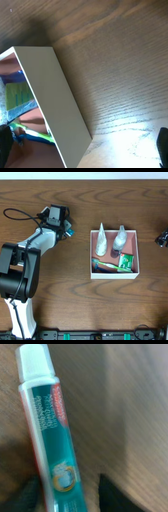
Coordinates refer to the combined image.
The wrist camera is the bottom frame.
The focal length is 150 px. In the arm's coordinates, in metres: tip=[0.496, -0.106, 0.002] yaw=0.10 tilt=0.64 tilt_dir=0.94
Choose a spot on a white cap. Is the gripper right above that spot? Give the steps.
White cap: pixel (34, 361)
Going straight down, the gripper lands at: (63, 481)
Gap right in the image ≈ -0.019 m
Gap up in the image ≈ 0.072 m
Image right, in the arm's axes = (cos(yaw), sin(yaw)) = (cos(0.10), sin(0.10)) = (0.995, 0.100)
Image up, in the arm's axes = (-sin(yaw), cos(yaw)) = (-0.100, 0.995)
Move = gap right × image right + gap up × image up = -0.019 × (0.995, 0.100) + 0.072 × (-0.100, 0.995) = (-0.026, 0.070) m
New position = tip + move = (0.496, -0.106) + (-0.026, 0.070) = (0.470, -0.036) m
Distance to move = √((-0.026)² + 0.070²) = 0.075 m
Lined up (within 0.02 m)? 0.075 ≥ 0.02, so no
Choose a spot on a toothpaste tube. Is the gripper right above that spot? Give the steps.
Toothpaste tube: pixel (49, 437)
Going straight down, the gripper lands at: (63, 481)
Gap right in the image ≈ -0.012 m
Gap up in the image ≈ 0.028 m
Image right, in the arm's axes = (cos(yaw), sin(yaw)) = (cos(0.10), sin(0.10)) = (0.995, 0.100)
Image up, in the arm's axes = (-sin(yaw), cos(yaw)) = (-0.100, 0.995)
Move = gap right × image right + gap up × image up = -0.012 × (0.995, 0.100) + 0.028 × (-0.100, 0.995) = (-0.015, 0.027) m
New position = tip + move = (0.496, -0.106) + (-0.015, 0.027) = (0.481, -0.079) m
Distance to move = √((-0.015)² + 0.027²) = 0.031 m
Lined up (within 0.02 m)? 0.031 ≥ 0.02, so no
